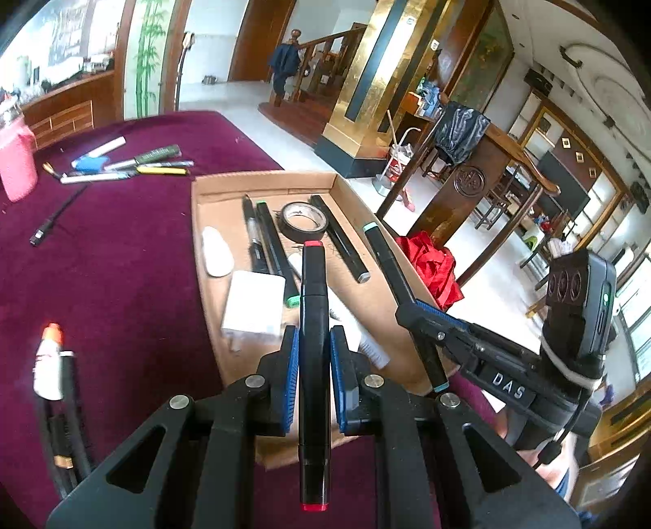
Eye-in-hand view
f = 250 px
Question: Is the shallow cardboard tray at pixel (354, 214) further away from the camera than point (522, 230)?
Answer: no

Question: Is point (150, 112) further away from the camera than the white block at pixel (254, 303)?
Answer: yes

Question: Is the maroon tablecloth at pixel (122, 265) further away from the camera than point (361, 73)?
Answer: no

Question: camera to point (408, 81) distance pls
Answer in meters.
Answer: 1.492 meters

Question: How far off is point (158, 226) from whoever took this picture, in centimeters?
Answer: 25.9 centimeters

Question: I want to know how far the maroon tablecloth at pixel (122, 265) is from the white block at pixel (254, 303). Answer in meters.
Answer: 0.159 meters

